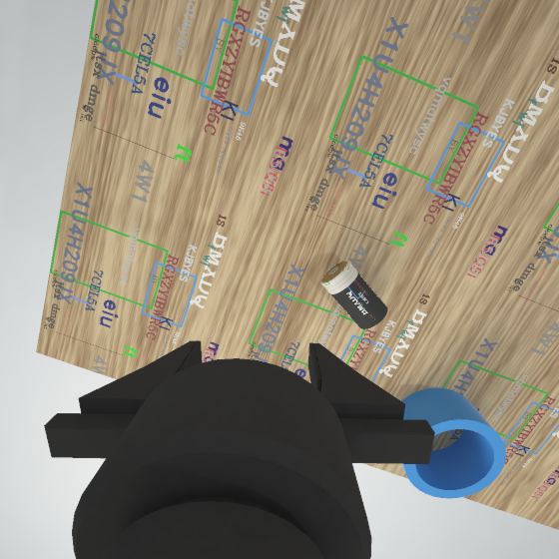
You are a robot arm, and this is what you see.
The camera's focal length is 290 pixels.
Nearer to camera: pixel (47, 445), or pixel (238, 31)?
Pixel (238, 31)
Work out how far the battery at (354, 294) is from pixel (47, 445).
1668 mm
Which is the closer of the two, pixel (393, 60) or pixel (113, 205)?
Pixel (393, 60)
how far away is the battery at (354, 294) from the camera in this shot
261 mm
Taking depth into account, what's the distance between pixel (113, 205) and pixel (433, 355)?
362 mm
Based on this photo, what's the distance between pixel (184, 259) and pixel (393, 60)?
255 mm
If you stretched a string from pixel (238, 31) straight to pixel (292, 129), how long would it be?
87 mm
